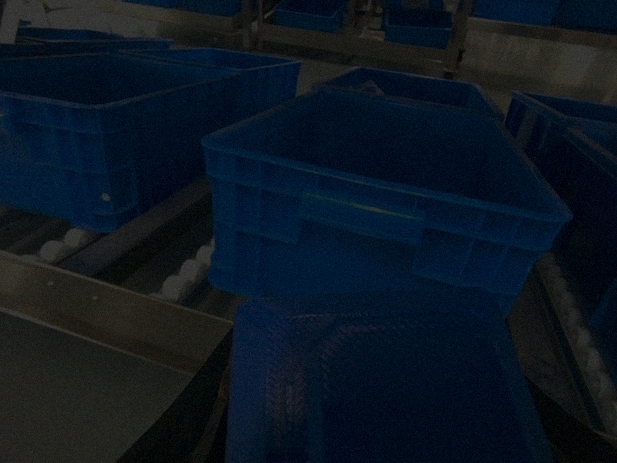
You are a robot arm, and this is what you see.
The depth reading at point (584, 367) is 41.4 cm.
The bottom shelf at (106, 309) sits 40.5 cm from the camera.
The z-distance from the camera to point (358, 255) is 35.3 cm.
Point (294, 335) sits 6.5 cm from the camera.
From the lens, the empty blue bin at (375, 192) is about 31.3 cm away.
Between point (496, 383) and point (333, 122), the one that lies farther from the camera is point (333, 122).
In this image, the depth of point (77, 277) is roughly 39.2 cm.
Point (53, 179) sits 47.2 cm from the camera.
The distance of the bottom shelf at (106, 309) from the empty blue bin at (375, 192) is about 30.3 cm.
